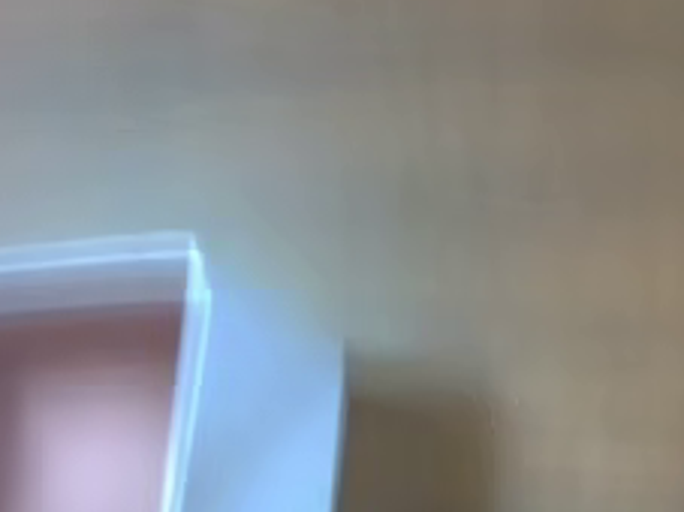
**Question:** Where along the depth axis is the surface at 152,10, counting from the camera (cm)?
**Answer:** The camera is 45.6 cm from the surface at 152,10.

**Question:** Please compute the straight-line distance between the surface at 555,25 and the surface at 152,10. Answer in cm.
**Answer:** approx 18.6 cm

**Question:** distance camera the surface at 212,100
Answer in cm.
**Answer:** About 42.1 cm from the camera.

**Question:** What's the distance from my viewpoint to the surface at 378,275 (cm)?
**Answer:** It's roughly 35.5 cm from the lens.

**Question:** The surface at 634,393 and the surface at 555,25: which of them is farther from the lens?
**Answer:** My answer is the surface at 555,25.

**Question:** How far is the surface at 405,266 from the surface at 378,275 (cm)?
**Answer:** Around 1.1 cm.

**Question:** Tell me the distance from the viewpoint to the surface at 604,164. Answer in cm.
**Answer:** 33.3 cm from the camera.

